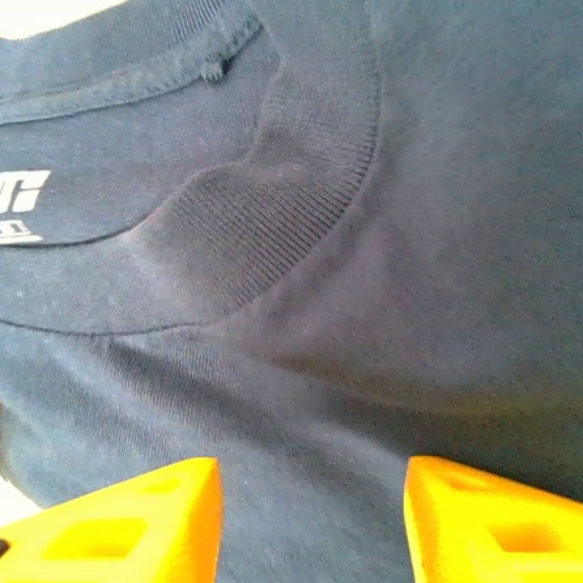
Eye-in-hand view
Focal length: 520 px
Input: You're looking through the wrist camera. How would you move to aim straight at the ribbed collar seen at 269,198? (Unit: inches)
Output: left 0.4 inches; up 1.6 inches
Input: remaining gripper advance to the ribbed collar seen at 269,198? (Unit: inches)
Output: 1.7 inches
